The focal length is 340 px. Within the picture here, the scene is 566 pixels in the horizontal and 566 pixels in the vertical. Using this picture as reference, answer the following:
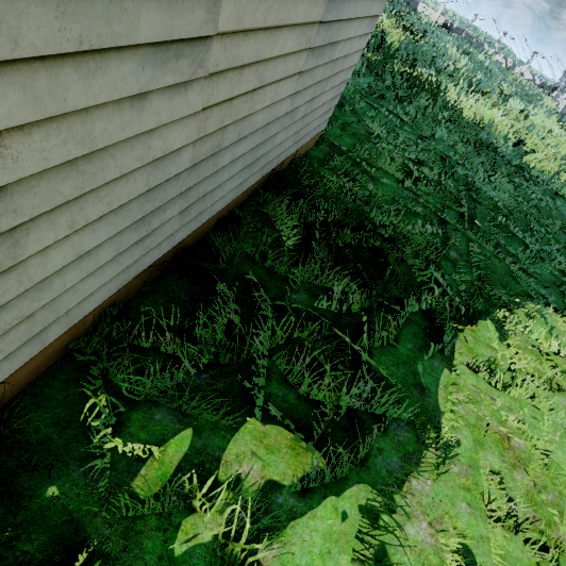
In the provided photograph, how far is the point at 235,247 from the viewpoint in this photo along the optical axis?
453 centimetres

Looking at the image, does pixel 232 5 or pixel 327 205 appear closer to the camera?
pixel 232 5

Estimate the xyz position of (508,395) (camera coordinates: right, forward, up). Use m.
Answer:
(3.19, 4.80, -1.60)

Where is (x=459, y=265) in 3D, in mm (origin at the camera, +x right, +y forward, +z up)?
(3379, 6559, 328)

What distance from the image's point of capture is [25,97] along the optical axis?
139 cm

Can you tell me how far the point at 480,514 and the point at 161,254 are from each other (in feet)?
14.0

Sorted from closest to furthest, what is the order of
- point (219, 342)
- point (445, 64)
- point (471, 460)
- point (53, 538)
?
point (53, 538), point (219, 342), point (471, 460), point (445, 64)

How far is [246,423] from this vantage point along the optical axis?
3157 millimetres

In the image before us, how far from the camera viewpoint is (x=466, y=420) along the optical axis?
4.21m

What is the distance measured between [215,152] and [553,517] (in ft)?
17.8

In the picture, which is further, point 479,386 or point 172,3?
point 479,386

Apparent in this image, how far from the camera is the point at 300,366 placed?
3574 millimetres

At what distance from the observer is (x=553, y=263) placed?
7.98m

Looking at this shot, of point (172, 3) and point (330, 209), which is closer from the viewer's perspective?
point (172, 3)

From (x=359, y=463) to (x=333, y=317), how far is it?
5.70ft

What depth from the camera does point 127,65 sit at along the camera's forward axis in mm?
1755

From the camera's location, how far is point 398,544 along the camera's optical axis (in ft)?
9.85

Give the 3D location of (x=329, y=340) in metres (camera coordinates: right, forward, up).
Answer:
(0.57, 4.17, -0.72)

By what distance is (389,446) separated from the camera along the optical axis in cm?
358

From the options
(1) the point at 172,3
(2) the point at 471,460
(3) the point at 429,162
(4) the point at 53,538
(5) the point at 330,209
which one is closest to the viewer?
(1) the point at 172,3

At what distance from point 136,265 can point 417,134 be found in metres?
10.2

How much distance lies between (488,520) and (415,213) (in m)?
5.47

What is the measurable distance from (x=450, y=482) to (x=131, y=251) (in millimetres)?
3971
